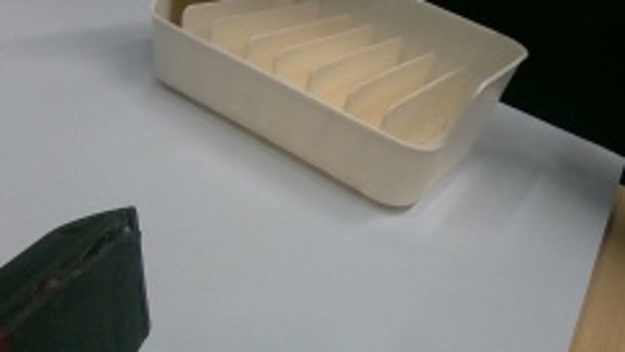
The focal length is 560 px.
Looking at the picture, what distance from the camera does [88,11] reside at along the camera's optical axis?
491 millimetres

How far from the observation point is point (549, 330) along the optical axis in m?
0.28

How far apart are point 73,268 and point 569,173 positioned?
45.6 cm

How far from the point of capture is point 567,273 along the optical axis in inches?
13.01

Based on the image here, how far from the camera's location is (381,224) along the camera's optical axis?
32.7cm

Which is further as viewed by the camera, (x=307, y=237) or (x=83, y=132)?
(x=83, y=132)

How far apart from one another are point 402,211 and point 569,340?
121mm

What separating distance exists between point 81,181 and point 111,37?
7.82 inches

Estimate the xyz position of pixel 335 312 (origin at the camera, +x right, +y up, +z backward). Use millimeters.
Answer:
(11, -65, -260)

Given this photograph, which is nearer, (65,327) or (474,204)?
(65,327)

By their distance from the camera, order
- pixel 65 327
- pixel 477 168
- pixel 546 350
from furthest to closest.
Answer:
pixel 477 168 → pixel 546 350 → pixel 65 327

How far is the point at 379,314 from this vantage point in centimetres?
26.5

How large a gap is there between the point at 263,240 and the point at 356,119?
0.09m

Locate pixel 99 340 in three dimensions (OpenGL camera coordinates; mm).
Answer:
(-27, -21, -72)

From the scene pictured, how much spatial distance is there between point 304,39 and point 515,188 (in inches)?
7.38

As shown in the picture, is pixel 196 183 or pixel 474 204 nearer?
pixel 196 183

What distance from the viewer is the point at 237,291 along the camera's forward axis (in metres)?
0.26

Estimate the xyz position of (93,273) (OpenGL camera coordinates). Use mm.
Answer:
(-27, -12, -71)

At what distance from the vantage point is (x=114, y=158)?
0.32 meters

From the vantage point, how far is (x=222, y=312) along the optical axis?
24.5 centimetres

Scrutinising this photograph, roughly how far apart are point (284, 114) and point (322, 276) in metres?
0.11

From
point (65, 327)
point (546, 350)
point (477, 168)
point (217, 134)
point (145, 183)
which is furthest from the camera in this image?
point (477, 168)

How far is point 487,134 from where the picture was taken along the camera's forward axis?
1.559 ft
